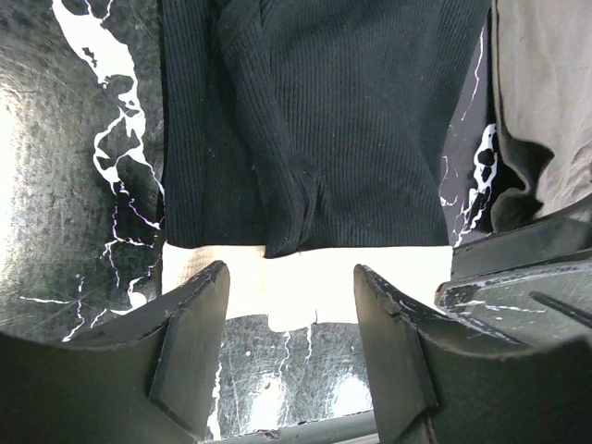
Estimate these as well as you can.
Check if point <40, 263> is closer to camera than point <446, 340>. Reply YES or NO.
NO
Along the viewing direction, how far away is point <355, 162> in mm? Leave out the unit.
161
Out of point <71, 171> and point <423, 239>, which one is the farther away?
point <423, 239>
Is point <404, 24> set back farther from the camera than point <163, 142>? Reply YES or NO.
YES
